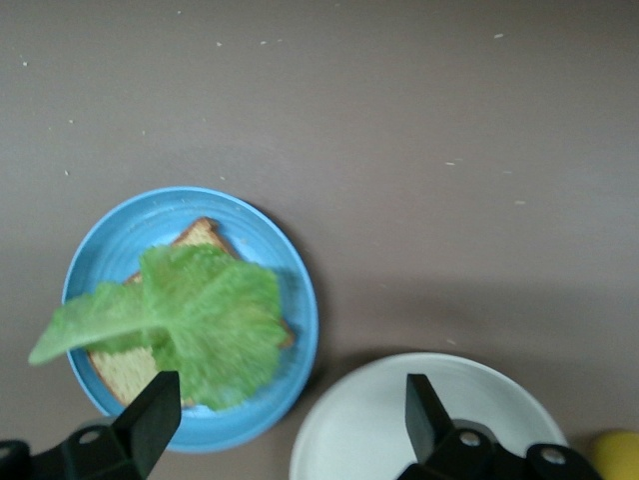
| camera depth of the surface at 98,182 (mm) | 320 |
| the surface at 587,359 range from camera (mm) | 284 |
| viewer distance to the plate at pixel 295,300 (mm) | 292 |
